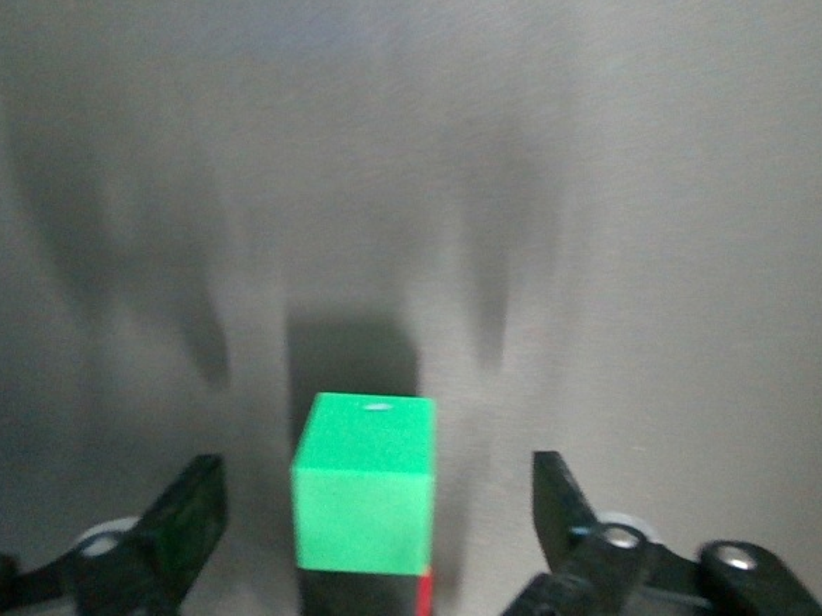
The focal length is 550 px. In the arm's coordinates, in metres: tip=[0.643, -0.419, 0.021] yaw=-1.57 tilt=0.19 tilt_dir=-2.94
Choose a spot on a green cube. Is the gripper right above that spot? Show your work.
Green cube: at (364, 478)
Going straight down, the gripper lands at: (380, 490)
Gap right in the picture: about -0.003 m
Gap up in the picture: about 0.019 m
Picture right, in the arm's axes = (cos(yaw), sin(yaw)) = (cos(-1.57), sin(-1.57)) = (0.001, -1.000)
Picture up, in the arm's axes = (-sin(yaw), cos(yaw)) = (1.000, 0.001)
Move = gap right * picture right + gap up * picture up = -0.003 * (0.001, -1.000) + 0.019 * (1.000, 0.001) = (0.019, 0.003) m
Goal = tip + move = (0.643, -0.419) + (0.019, 0.003) = (0.662, -0.416) m
Distance to move = sqrt(0.019^2 + 0.003^2) = 0.019 m
Lined up (within 0.02 m)? 0.019 < 0.02, so yes
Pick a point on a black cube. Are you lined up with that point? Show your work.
Black cube: at (361, 595)
Going straight down, the gripper lands at: (380, 490)
Gap right in the picture: about -0.010 m
Gap up in the picture: about -0.067 m
Picture right, in the arm's axes = (cos(yaw), sin(yaw)) = (cos(-1.57), sin(-1.57)) = (0.001, -1.000)
Picture up, in the arm's axes = (-sin(yaw), cos(yaw)) = (1.000, 0.001)
Move = gap right * picture right + gap up * picture up = -0.010 * (0.001, -1.000) + (-0.067) * (1.000, 0.001) = (-0.067, 0.010) m
Goal = tip + move = (0.643, -0.419) + (-0.067, 0.010) = (0.576, -0.409) m
Distance to move = sqrt((-0.067)^2 + 0.010^2) = 0.068 m
Lined up (within 0.02 m)? 0.068 >= 0.02, so no
